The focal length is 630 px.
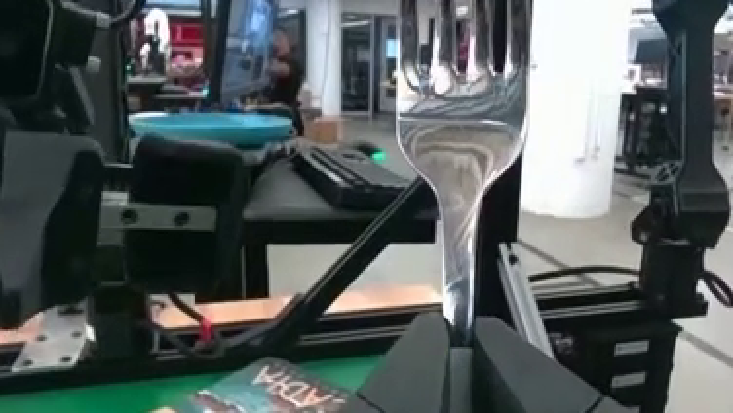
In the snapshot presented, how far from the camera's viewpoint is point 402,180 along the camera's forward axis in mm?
1019

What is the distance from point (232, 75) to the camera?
923 millimetres

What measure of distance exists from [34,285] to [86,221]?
0.03 metres

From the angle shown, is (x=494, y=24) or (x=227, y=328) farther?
(x=227, y=328)

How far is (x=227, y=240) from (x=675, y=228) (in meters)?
0.60

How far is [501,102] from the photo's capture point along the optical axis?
4.40 inches

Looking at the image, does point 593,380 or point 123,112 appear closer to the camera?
point 123,112

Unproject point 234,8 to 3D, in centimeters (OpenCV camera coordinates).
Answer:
(-17.3, -26.1, 85.5)

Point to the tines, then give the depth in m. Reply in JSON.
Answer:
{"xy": [480, 4], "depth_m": 0.113}

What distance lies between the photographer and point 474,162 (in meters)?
0.11

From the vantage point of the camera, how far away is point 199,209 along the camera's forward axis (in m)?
0.25

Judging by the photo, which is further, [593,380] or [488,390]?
[593,380]

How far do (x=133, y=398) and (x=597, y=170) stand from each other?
4014 millimetres

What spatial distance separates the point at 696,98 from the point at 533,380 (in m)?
0.72

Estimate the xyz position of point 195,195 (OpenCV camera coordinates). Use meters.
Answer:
(-0.066, -0.004, 0.250)

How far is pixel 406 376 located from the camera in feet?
0.25

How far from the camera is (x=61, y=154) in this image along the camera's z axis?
210 millimetres

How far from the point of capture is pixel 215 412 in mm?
502
